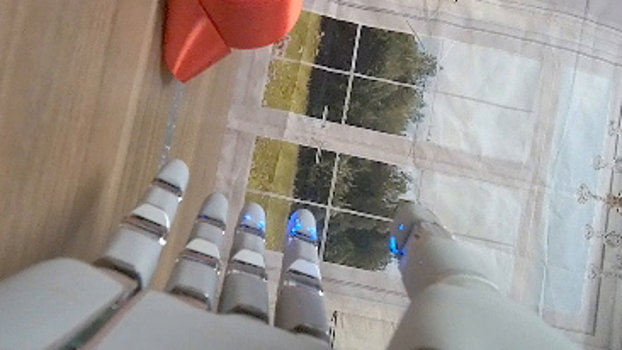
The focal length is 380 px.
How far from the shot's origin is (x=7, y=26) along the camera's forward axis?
118 millimetres

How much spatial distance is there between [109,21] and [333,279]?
0.446m

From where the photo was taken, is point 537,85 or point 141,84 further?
point 537,85

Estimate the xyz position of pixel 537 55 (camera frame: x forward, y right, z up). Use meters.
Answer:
(0.644, 0.350, 0.167)

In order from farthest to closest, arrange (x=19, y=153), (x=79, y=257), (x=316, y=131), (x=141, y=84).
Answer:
(x=316, y=131)
(x=141, y=84)
(x=79, y=257)
(x=19, y=153)

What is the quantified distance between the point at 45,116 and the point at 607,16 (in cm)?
80.3

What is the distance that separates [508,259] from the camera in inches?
23.21

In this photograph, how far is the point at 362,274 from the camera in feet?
1.835

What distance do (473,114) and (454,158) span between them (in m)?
0.071

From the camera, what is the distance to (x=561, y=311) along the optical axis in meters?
0.590

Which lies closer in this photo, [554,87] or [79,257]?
[79,257]

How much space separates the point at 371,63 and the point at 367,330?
375 mm

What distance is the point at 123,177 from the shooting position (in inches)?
8.78

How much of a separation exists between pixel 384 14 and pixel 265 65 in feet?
0.655

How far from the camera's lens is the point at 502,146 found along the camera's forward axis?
61.5 cm

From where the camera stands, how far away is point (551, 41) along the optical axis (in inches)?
25.57

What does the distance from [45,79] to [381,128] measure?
1.655 ft

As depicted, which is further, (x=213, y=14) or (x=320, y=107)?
(x=320, y=107)

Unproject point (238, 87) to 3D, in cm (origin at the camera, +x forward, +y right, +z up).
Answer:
(58.5, -11.1, 11.9)

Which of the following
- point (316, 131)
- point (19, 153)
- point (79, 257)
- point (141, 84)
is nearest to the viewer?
point (19, 153)

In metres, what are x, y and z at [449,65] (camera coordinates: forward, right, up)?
(0.626, 0.211, 0.151)

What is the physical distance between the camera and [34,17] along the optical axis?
13.0 centimetres

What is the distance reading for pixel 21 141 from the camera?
13.0 cm
